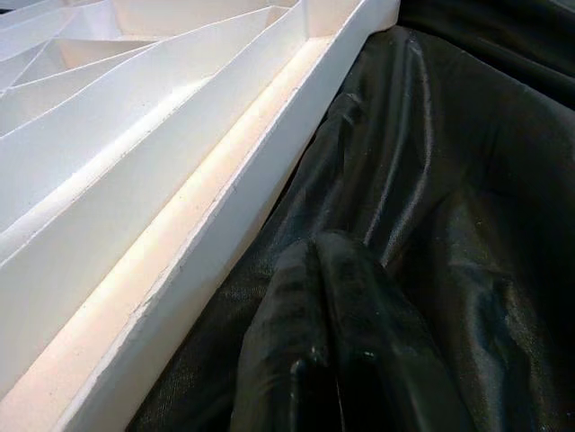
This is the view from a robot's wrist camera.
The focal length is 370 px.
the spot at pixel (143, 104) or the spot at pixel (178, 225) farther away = the spot at pixel (143, 104)
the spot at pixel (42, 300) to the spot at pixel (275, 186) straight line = 0.076m
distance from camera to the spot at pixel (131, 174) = 0.117m
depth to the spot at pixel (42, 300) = 0.096m
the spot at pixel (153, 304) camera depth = 0.081m
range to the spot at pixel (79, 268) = 0.104m
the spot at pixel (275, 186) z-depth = 0.130m
